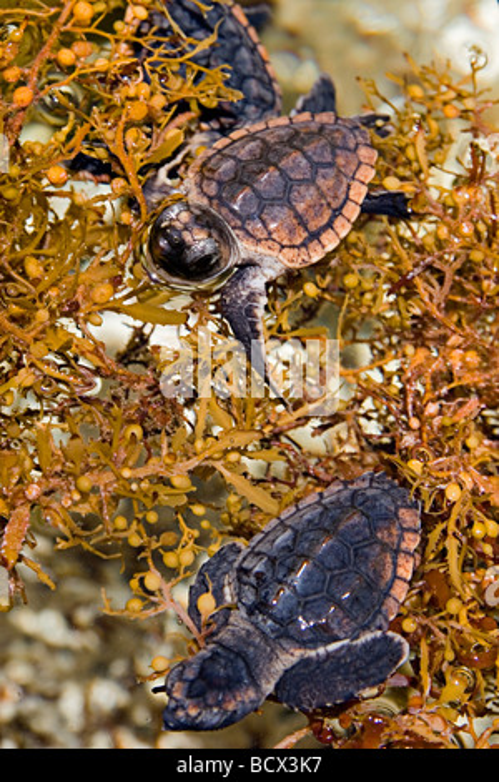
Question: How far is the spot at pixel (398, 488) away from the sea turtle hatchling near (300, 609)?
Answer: 1.4 inches

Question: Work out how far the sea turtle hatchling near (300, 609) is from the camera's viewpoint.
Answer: 8.8 inches

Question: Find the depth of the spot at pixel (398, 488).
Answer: 9.4 inches

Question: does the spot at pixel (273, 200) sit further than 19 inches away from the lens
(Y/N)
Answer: N

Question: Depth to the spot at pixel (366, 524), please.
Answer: 9.0 inches

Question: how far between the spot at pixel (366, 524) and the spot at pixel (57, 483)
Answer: 2.6 inches

